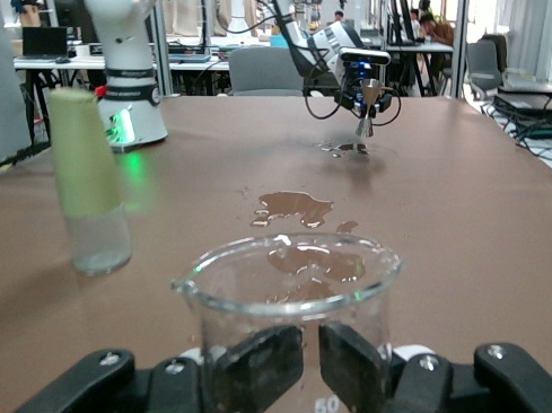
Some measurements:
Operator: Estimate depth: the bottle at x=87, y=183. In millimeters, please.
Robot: About 534 mm from the camera.
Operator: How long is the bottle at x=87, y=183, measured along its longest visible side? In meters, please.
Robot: Roughly 0.240 m.
